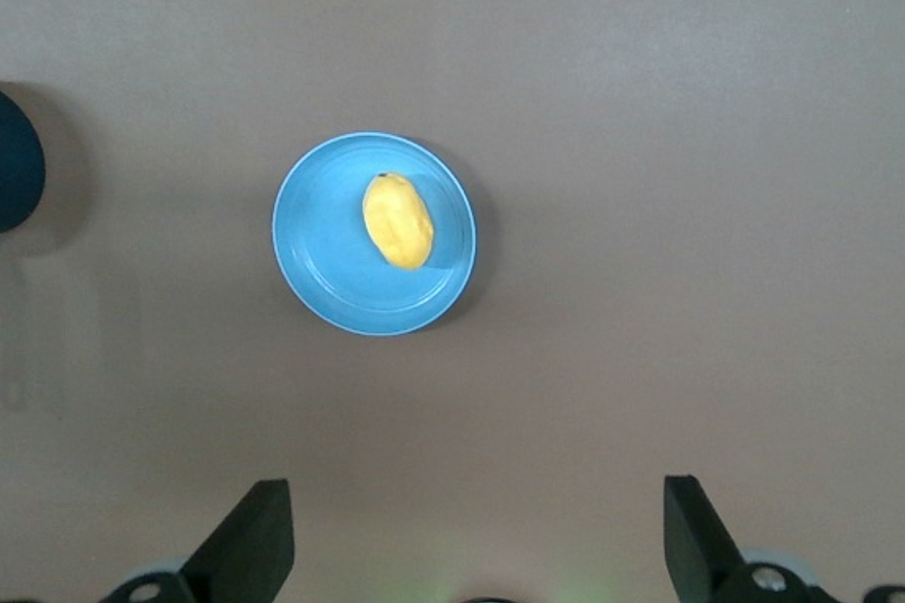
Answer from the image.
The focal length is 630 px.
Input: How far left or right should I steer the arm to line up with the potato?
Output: 9.2 cm left
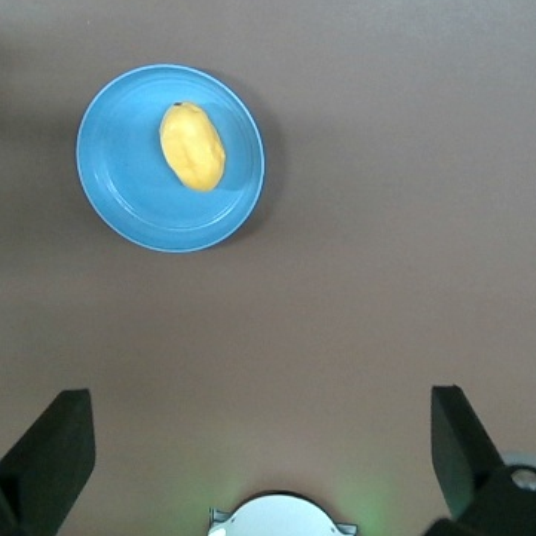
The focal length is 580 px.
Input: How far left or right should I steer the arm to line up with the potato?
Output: 8.8 cm left
